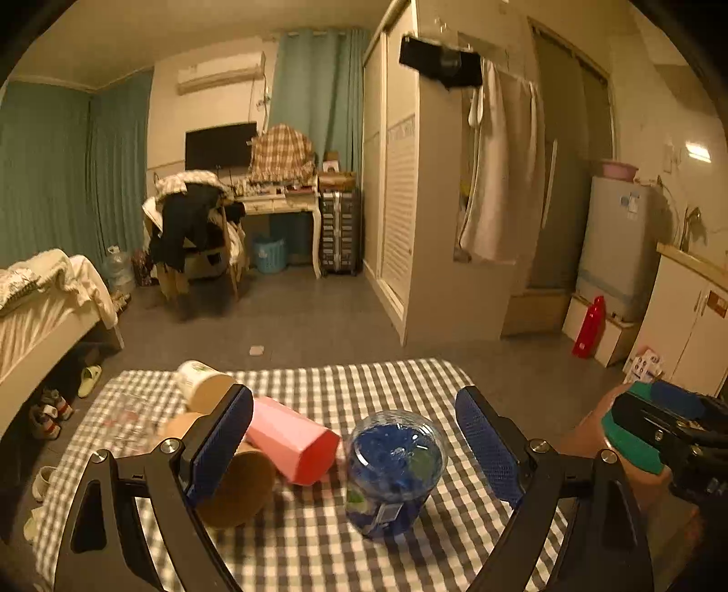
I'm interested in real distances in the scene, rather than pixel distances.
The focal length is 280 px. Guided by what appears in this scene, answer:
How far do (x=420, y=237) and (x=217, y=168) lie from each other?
214.2cm

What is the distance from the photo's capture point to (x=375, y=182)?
1.96m

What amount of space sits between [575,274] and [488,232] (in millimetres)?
903

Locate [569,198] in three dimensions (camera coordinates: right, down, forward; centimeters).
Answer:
(127.1, -66.8, 118.9)

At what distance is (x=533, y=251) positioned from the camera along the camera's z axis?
127.7 centimetres

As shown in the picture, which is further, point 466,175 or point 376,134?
point 376,134

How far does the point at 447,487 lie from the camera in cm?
23.4

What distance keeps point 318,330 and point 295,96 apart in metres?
2.20

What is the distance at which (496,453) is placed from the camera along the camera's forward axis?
2.94 inches

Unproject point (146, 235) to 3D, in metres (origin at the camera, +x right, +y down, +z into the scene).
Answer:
(-2.234, -0.825, 2.324)

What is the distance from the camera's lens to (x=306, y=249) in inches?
101.44

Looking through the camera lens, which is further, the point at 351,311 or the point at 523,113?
the point at 351,311

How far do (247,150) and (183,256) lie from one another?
53.05 inches

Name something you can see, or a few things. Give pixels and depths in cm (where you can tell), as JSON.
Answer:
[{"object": "pink cup", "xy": [291, 440], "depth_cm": 22.6}, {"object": "checked tablecloth", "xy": [319, 538], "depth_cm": 18.5}, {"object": "bed", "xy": [41, 310]}, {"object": "desk", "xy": [278, 205], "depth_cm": 206.8}]

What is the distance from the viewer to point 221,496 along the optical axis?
0.662ft

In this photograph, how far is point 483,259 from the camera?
1.27 metres

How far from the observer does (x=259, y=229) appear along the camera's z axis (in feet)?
8.17

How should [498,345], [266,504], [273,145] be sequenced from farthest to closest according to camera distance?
[273,145] → [498,345] → [266,504]
